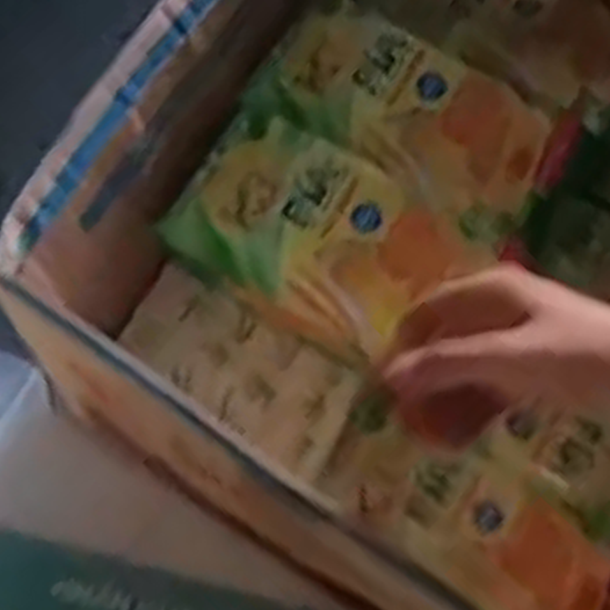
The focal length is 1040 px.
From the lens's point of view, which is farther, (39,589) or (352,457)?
(352,457)

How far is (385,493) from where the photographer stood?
0.660 metres

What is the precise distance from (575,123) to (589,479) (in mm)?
229

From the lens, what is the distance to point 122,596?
57.7 cm

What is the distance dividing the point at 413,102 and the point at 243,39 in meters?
0.119

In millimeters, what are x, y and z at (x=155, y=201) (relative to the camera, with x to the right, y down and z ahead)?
(-91, -64, 645)

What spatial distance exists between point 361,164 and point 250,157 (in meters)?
0.074

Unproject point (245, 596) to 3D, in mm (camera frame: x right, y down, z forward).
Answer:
(-32, 160, 575)

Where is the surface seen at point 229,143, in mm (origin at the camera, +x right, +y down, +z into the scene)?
(-49, -105, 676)

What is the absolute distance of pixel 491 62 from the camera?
68.3 cm

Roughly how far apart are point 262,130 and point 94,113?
0.121 metres

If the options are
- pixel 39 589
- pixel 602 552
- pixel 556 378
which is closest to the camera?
pixel 556 378

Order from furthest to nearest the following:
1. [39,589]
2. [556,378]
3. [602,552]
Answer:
[602,552] > [39,589] > [556,378]

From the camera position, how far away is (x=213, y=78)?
65.8 cm

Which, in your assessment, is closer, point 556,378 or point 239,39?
point 556,378

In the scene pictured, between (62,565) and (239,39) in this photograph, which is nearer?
(62,565)

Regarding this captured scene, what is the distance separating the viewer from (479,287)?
44.5 centimetres

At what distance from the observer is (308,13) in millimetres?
712

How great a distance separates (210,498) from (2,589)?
0.120m

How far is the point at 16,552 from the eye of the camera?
58.8 centimetres

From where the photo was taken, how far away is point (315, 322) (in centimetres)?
62.9

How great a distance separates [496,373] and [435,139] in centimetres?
28.9

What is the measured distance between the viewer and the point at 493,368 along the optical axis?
41.8cm
